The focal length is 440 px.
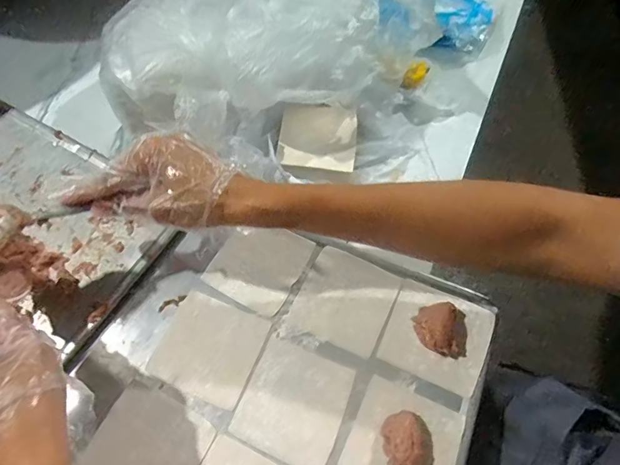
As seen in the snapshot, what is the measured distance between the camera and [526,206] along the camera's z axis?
29.3 centimetres

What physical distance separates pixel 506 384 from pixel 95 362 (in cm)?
35.9

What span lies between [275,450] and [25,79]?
49.8 centimetres

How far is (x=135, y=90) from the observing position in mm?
378

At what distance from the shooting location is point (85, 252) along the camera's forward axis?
15.94 inches

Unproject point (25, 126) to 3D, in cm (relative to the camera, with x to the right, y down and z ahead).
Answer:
(-30.6, -11.4, 47.6)

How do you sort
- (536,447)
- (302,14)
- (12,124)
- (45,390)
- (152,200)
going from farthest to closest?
(12,124), (302,14), (536,447), (152,200), (45,390)

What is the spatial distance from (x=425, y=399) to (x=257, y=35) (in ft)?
1.079

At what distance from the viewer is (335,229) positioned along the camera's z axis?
0.319m

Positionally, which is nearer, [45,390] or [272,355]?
[45,390]

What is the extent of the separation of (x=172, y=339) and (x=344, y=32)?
31.0 centimetres

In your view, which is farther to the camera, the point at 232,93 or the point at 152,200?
the point at 232,93

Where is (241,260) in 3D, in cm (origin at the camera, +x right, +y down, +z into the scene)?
(-6.3, 2.5, 40.6)

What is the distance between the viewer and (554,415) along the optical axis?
356 mm

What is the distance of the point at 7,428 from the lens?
24.0cm

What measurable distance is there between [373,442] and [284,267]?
6.33 inches

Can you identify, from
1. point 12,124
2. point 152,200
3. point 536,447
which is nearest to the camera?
point 152,200

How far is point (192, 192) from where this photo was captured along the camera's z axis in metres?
0.305

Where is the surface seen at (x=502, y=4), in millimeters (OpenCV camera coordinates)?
(269, -319, 619)

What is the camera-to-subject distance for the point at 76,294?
38.4 cm

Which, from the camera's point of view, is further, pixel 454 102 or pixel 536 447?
pixel 454 102

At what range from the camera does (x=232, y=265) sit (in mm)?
404

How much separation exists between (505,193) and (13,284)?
0.361 meters
